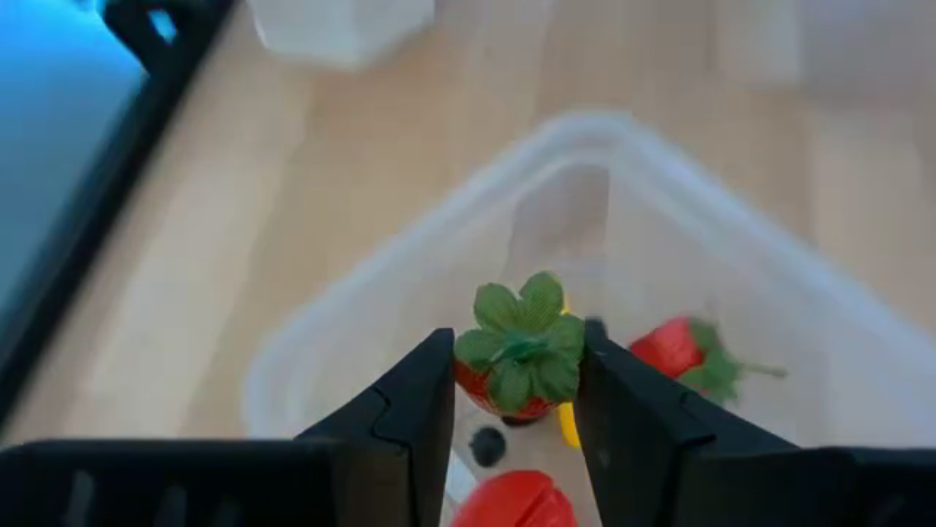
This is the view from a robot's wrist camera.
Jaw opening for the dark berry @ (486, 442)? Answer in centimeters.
1.4 cm.

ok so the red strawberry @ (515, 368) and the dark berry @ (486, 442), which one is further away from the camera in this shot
The dark berry.

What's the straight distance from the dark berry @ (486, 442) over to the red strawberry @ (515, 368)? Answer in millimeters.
101 mm.

